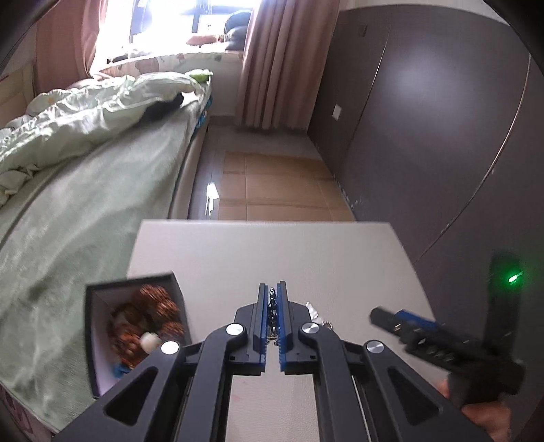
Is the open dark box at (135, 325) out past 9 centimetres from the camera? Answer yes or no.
yes
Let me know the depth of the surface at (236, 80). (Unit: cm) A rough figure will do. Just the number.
133
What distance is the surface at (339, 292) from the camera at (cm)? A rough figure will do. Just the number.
26
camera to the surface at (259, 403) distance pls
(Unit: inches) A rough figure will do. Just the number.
6
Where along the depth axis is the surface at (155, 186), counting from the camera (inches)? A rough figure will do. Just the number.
14
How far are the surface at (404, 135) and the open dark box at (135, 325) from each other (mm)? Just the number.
966
